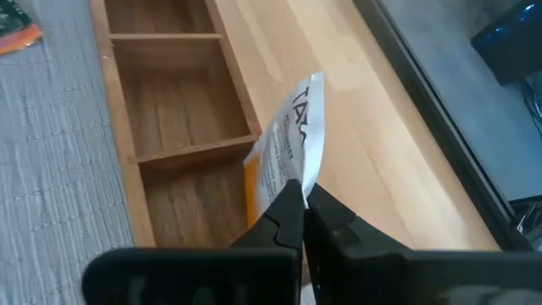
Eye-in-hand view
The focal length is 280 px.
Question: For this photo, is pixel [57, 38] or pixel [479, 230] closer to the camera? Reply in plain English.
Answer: Pixel [57, 38], by the look of it.

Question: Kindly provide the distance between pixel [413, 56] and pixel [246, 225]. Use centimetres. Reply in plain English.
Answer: approx 26 cm

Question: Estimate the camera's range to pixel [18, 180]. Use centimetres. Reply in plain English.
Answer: It's roughly 15 cm from the lens.

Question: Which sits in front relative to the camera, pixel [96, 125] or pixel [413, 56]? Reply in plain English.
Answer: The closer one is pixel [96, 125].

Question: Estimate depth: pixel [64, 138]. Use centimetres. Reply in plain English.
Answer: Close to 17 cm.

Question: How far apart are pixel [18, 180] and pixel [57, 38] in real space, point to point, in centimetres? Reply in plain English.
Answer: Just about 10 cm.

